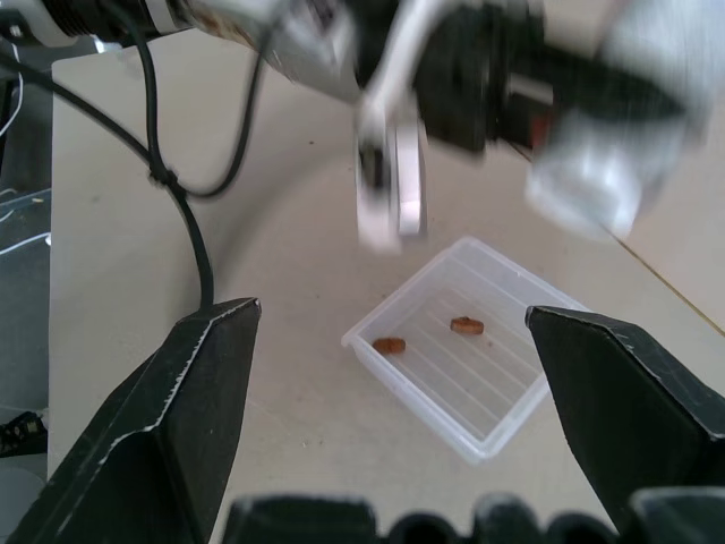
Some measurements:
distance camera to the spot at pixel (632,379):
7cm
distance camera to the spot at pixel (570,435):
9cm
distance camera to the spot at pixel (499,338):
28cm
